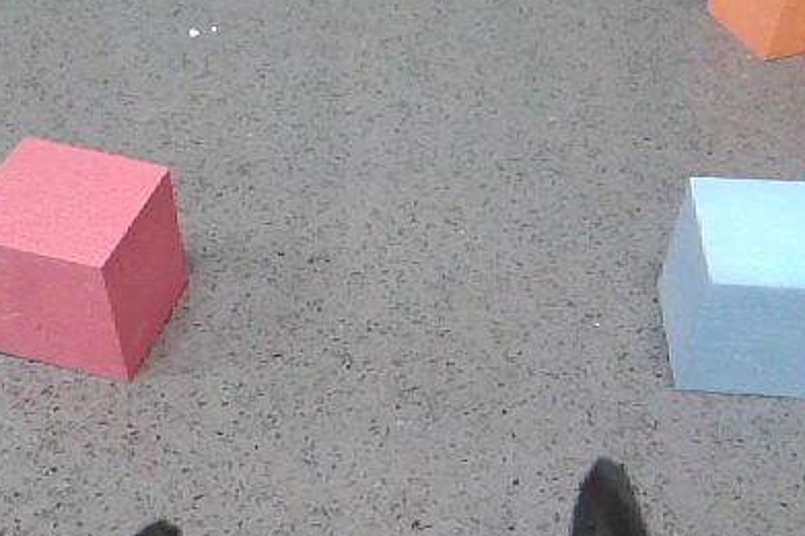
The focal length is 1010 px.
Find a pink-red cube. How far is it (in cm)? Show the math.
Position in the image: (64, 242)
Endpoints: (43, 359), (92, 150)
Size in pixels = √((92 - 43)² + (359 - 150)²) = 215 px
Physical size ≈ 8.2 cm
Distance from the camera = focal length × physical size / size in pixels = 1010 × 8.2 / 215 = 38.5 cm
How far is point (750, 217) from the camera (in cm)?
37.8
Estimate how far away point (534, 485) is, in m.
0.365
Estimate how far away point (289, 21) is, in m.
0.583
